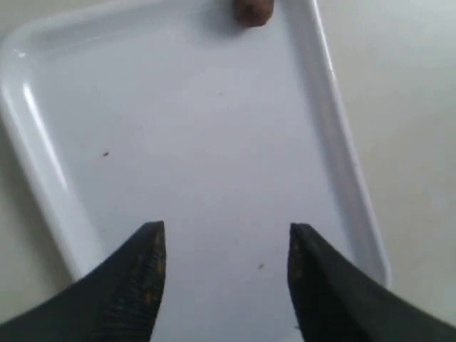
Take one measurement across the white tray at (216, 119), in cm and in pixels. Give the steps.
Actual size: about 20.1 cm
Edge pixels: (44, 215), (347, 131)
Size in pixels = sqrt((347 - 44)^2 + (215 - 131)^2) = 314 px
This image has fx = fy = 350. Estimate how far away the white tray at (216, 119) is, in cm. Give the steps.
Distance = focal length * actual size / size in pixels = 350 * 20.1 / 314 = 22.4 cm
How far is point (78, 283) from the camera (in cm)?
7.9
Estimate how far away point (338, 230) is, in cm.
25.5
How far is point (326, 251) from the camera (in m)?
0.096
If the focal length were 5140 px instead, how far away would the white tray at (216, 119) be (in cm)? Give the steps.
Distance = focal length * actual size / size in pixels = 5140 * 20.1 / 314 = 329.0 cm
